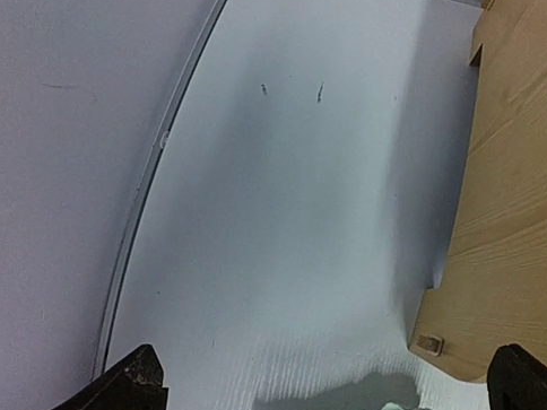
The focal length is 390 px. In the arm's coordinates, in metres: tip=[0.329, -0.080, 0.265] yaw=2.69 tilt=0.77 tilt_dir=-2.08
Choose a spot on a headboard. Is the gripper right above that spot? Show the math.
Headboard: pixel (541, 262)
Going straight down, the gripper lands at: (314, 323)
Error right in the image ≈ 0.102 m
Error up in the image ≈ 0.034 m
Image right, in the arm's axes = (cos(yaw), sin(yaw)) = (cos(2.69), sin(2.69)) = (-0.900, 0.436)
Image up, in the arm's axes = (-sin(yaw), cos(yaw)) = (-0.436, -0.900)
Move = error right × image right + error up × image up = 0.102 × (-0.900, 0.436) + 0.034 × (-0.436, -0.900) = (-0.107, 0.014) m
Target = tip + move = (0.329, -0.080) + (-0.107, 0.014) = (0.222, -0.066) m
Distance to move = √((-0.107)² + 0.014²) = 0.108 m
Lined up (within 0.02 m)? 0.108 ≥ 0.02, so no
